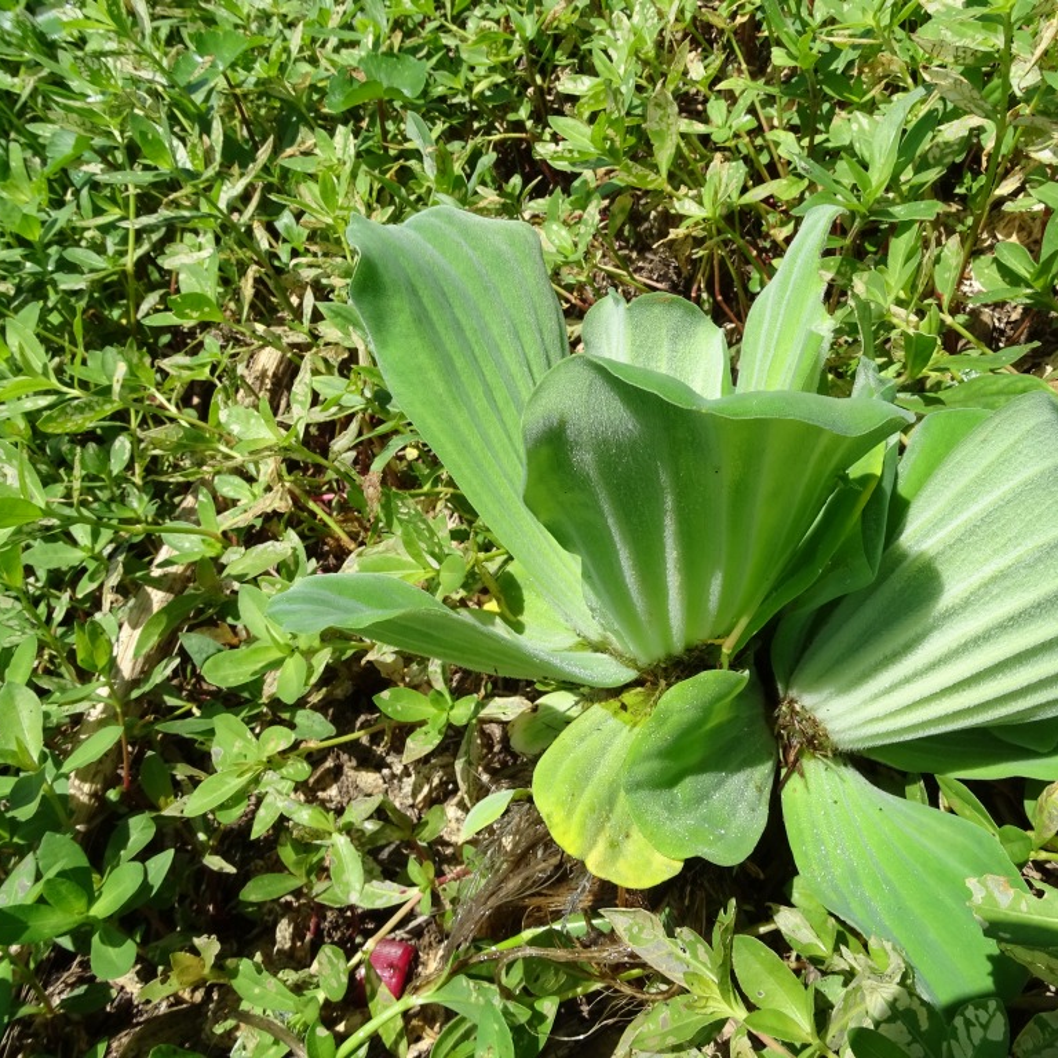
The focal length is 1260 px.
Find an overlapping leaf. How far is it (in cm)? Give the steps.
Pixel: (471, 362)
Edge pixels: (420, 215), (590, 638)
Span in the image = √((590 - 420)² + (638 - 215)²) = 456 px
True span ≈ 11.5 cm
Depth = focal length · true span / span in the image = 1260 · 11.5 / 456 = 31.8 cm
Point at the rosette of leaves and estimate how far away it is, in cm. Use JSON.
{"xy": [765, 568], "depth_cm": 29.8}
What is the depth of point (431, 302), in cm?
30.7
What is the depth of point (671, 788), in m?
0.285
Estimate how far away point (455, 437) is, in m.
0.318
